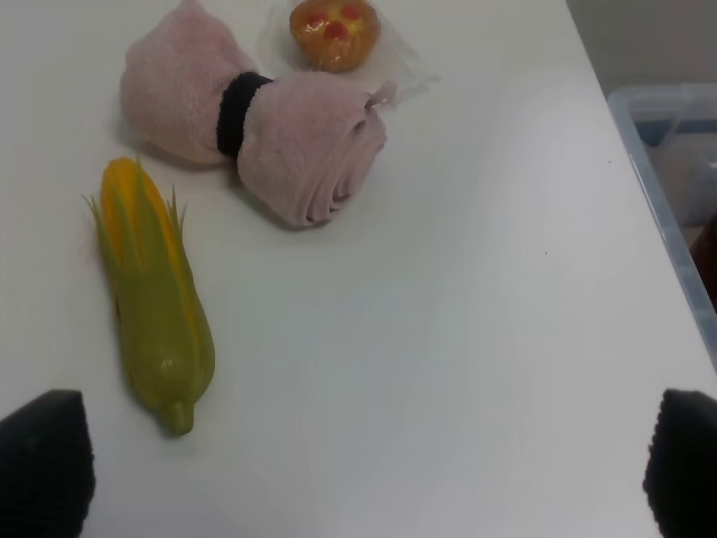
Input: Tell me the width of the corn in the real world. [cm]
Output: Width-wise, the corn comes in at 4.6 cm.
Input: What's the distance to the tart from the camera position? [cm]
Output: The camera sees the tart at a depth of 53.4 cm.
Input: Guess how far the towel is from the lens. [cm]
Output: Along the camera's viewing axis, the towel is 43.3 cm out.
